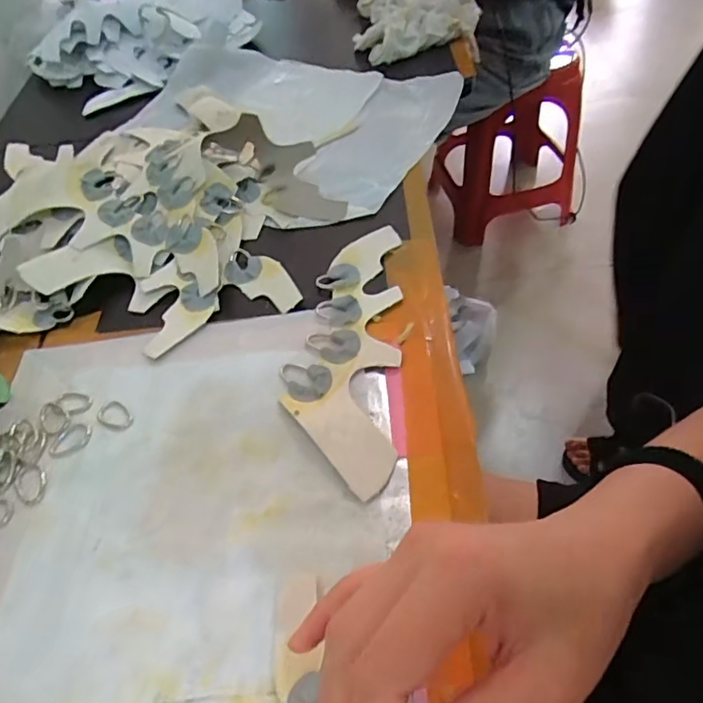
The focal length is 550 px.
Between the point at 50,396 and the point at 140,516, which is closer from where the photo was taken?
the point at 140,516

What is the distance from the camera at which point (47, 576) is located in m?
0.324

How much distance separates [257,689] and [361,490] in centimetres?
11.7

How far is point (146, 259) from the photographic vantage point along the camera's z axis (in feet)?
1.560

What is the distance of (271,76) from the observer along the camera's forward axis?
0.712 metres

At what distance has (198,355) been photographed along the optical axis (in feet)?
1.364

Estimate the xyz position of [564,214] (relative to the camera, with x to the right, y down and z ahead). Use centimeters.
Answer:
(59.5, -38.2, 153.5)

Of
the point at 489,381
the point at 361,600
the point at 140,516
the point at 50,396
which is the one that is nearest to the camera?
the point at 361,600

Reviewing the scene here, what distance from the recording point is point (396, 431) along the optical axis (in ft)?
1.196

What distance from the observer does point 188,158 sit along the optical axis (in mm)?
506

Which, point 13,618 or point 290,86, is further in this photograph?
point 290,86

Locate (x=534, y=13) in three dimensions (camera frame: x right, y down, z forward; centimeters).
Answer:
(40.5, -74.8, 121.2)

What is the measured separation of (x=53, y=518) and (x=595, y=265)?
148.7 cm

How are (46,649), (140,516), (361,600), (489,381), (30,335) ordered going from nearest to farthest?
(361,600) → (46,649) → (140,516) → (30,335) → (489,381)

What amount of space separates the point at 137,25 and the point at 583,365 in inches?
43.75

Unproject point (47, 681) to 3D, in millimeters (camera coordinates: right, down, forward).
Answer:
(-160, 173, 288)

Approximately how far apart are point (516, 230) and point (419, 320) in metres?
1.216

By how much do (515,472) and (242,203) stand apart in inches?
37.89

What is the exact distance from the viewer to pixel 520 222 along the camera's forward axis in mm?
1529

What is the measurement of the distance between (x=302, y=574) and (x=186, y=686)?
0.078m

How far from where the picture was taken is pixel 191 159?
0.507 meters

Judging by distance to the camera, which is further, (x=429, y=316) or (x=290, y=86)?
(x=290, y=86)

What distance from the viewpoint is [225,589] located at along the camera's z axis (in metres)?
0.309
